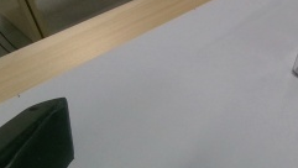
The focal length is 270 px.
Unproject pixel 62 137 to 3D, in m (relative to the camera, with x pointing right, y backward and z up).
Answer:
(-0.025, -0.082, -0.016)

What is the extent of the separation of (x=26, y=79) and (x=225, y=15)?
218mm

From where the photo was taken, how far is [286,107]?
195 mm

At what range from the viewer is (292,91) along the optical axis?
8.12 inches

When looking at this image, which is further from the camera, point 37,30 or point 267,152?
point 37,30

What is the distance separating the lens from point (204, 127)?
7.51 inches

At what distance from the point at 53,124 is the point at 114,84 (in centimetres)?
15.3

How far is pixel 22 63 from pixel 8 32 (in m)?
1.320

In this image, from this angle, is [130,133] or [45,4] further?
[45,4]

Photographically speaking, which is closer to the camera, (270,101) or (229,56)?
(270,101)

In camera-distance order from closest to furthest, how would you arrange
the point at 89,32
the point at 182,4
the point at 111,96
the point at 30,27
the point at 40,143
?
the point at 40,143, the point at 111,96, the point at 89,32, the point at 182,4, the point at 30,27

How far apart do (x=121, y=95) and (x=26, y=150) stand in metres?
0.155

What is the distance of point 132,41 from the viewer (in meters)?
0.272

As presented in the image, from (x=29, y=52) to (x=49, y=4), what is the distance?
126.4 cm

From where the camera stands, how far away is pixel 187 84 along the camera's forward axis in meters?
0.223

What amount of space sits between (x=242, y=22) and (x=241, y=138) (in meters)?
0.149

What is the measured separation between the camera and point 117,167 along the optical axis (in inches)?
6.91

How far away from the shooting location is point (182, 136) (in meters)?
0.187

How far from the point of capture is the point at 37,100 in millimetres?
225

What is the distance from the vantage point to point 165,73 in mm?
235

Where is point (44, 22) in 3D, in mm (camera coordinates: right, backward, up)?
(-513, -1384, 301)

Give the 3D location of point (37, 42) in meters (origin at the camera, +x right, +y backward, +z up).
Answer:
(-0.127, -0.323, 0.047)

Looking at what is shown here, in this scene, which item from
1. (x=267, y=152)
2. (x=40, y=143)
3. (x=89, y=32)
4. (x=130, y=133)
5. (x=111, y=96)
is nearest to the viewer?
(x=40, y=143)
